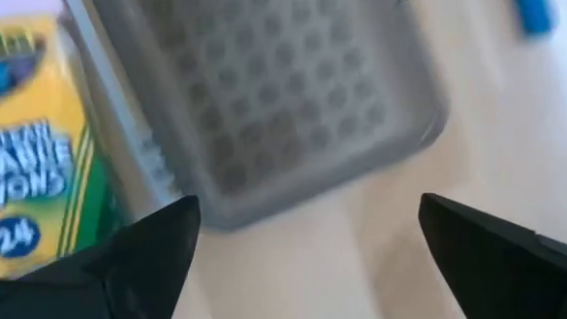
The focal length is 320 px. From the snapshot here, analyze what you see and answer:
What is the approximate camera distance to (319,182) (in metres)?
0.164

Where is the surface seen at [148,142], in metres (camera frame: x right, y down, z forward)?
(-0.062, -0.008, 0.143)

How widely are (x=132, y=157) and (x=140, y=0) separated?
0.251 ft

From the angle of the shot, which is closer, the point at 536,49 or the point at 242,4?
the point at 242,4

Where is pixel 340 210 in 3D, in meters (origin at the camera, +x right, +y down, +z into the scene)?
(0.031, 0.028, 0.171)

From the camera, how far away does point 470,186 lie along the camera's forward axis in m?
0.194

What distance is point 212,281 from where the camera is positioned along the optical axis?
15.4 cm

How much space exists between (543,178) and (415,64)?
123 millimetres

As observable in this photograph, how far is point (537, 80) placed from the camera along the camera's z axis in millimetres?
208

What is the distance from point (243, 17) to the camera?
0.523 feet

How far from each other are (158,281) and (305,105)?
112 millimetres

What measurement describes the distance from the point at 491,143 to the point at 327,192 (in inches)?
4.68

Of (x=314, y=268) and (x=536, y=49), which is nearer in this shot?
(x=314, y=268)

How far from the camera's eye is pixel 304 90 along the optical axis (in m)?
0.164

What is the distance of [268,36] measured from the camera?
16.1 cm

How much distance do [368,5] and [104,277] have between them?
17.9 cm

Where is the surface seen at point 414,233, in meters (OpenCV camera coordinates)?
(0.077, 0.043, 0.183)

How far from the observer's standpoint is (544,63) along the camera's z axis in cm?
20.9

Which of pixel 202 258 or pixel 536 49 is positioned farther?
pixel 536 49

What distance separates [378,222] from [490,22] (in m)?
0.153

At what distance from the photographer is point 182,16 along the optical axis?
154 millimetres
